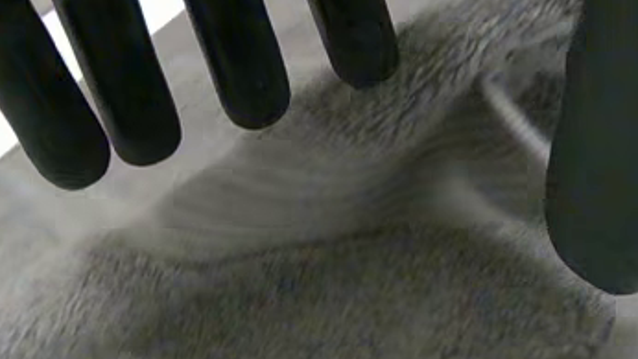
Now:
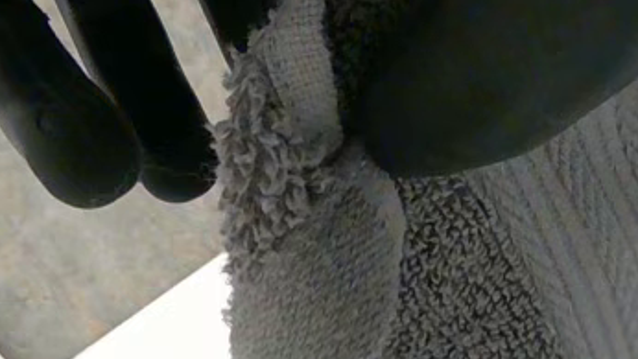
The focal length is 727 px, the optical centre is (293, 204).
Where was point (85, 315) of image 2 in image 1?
out of view
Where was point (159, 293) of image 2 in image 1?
out of view
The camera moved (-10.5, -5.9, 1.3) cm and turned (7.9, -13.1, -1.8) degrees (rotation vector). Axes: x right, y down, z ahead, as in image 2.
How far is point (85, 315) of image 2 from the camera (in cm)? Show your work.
Same point in image 1: out of view, so can't triangulate
Depth by eye ~ 73.3 cm
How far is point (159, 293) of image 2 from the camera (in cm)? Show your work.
Same point in image 1: out of view, so can't triangulate
Depth by eye ~ 74.0 cm
